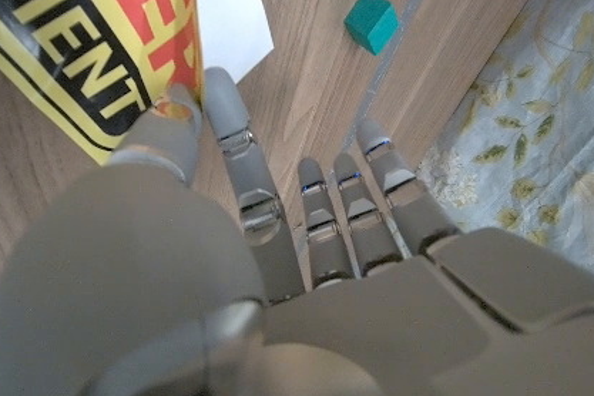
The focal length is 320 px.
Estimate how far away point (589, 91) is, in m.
0.37
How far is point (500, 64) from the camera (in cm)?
43.8
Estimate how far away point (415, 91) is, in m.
0.38
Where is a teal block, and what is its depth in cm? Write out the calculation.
Pixel: (369, 19)
Edge pixels: (353, 7), (392, 36)
Span in pixels = sqrt((392 - 353)^2 + (36 - 7)^2) = 49 px
Real span: about 3.4 cm
Distance = focal length * real span / span in pixels = 320 * 3.4 / 49 = 22.2 cm
